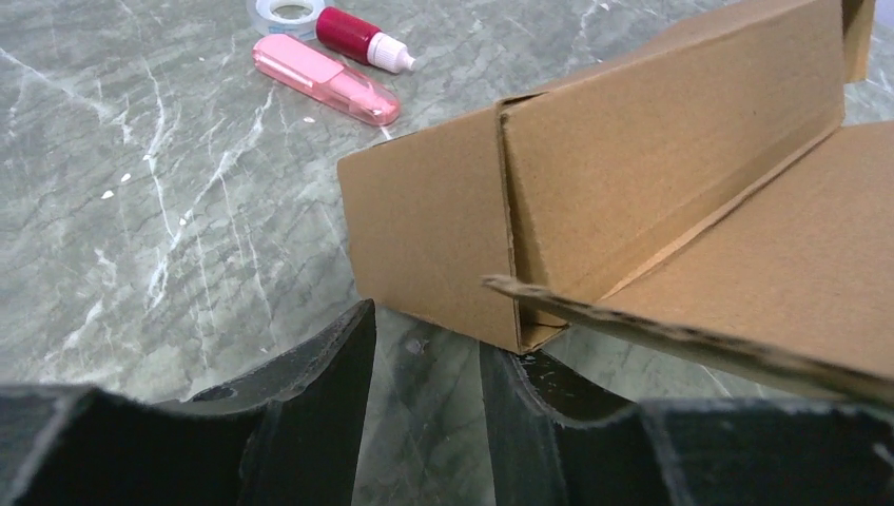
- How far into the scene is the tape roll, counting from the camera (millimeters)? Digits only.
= 264
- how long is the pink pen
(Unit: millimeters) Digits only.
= 86
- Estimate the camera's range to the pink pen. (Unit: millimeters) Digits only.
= 232
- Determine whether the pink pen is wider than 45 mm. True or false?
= false
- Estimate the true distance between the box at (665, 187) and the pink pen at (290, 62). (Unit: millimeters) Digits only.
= 196
